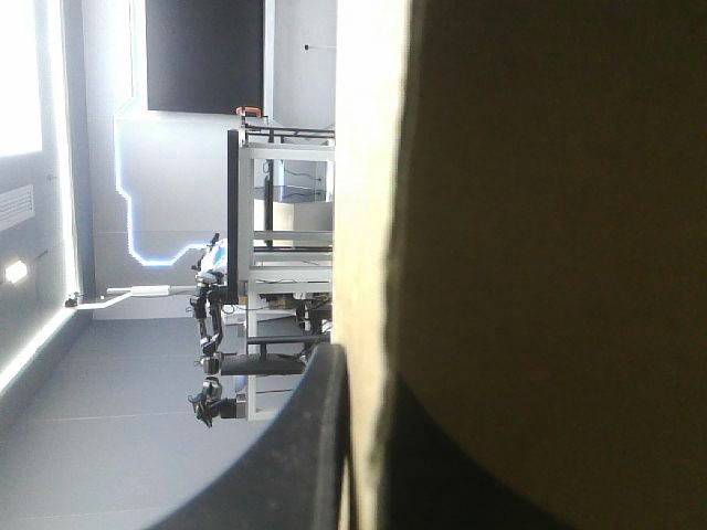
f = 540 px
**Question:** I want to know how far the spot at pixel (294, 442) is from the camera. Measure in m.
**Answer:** The camera is 0.078 metres from the spot at pixel (294, 442).

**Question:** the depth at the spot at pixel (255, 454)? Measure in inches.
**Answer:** 3.0 inches, roughly.

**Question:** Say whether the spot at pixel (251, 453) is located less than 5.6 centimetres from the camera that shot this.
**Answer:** No.

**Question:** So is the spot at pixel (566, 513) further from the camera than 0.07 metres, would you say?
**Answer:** Yes.

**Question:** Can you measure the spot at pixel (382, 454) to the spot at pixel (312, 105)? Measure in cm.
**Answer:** Around 470.8 centimetres, point to point.

